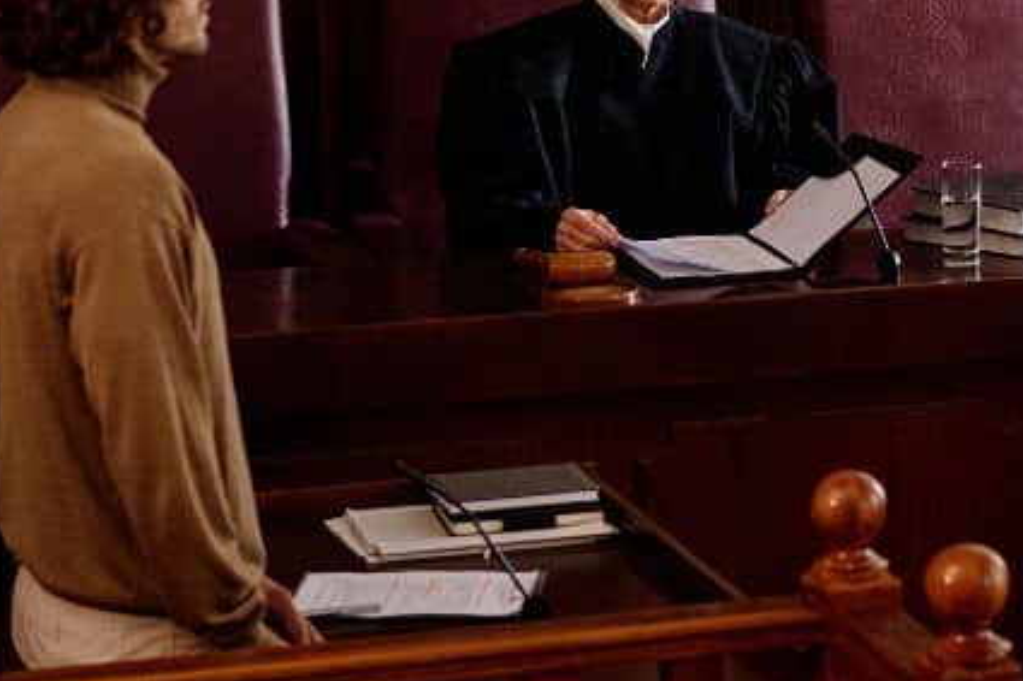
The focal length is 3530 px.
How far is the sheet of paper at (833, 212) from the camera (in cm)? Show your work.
Opposite edges: (770, 251), (881, 162)
Physical size across the line of sight: about 21.4 cm
Apparent size = sqrt((881 - 770)^2 + (251 - 162)^2) = 142 px
Depth = focal length * physical size / apparent size = 3530 * 21.4 / 142 = 532.0 cm
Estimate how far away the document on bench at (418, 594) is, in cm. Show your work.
Opposite edges: (294, 597), (539, 594)
Physical size across the line of sight: about 26.1 cm
Apparent size = sqrt((539 - 294)^2 + (597 - 594)^2) = 245 px
Depth = focal length * physical size / apparent size = 3530 * 26.1 / 245 = 376.1 cm
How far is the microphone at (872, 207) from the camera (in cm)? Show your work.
Opposite edges: (899, 146), (882, 281)
Physical size across the line of sight: about 20.4 cm
Apparent size = sqrt((899 - 882)^2 + (281 - 146)^2) = 136 px
Depth = focal length * physical size / apparent size = 3530 * 20.4 / 136 = 529.5 cm
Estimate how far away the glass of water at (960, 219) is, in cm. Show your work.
Opposite edges: (961, 160), (960, 266)
Physical size across the line of sight: about 16.3 cm
Apparent size = sqrt((961 - 960)^2 + (266 - 160)^2) = 106 px
Depth = focal length * physical size / apparent size = 3530 * 16.3 / 106 = 542.8 cm
